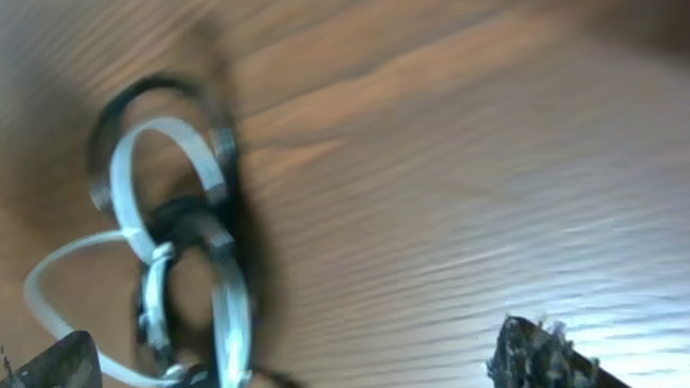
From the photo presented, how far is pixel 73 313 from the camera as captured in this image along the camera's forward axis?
340 mm

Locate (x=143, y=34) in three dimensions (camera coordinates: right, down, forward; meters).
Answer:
(-0.101, -0.080, 0.263)

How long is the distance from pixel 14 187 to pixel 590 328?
352mm

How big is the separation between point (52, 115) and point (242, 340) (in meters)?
0.190

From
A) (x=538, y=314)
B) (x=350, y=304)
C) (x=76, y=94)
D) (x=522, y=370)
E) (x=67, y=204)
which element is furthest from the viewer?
(x=67, y=204)

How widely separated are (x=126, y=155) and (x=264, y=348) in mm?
126

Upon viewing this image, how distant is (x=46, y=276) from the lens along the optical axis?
35.0 cm

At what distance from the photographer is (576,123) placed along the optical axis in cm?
17.5

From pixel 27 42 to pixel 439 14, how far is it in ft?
0.861

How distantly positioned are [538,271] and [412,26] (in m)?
0.094

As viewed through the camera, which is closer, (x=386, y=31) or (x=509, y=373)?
(x=509, y=373)

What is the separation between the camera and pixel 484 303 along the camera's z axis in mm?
200

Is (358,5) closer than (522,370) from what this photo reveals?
No

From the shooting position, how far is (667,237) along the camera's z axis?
16.9cm

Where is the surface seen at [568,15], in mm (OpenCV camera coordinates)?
(67, -54, 171)

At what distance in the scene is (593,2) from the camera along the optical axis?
0.548ft

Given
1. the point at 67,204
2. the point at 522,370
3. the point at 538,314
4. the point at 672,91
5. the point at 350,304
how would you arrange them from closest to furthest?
1. the point at 522,370
2. the point at 672,91
3. the point at 538,314
4. the point at 350,304
5. the point at 67,204

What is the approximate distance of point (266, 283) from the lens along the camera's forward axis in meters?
0.250

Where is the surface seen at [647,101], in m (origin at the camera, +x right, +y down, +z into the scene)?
(0.086, -0.027, 0.165)

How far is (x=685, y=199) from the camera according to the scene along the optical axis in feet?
0.541

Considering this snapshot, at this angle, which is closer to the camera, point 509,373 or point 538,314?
point 509,373

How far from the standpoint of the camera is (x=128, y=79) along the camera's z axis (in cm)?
27.4

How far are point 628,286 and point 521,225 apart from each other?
35 millimetres
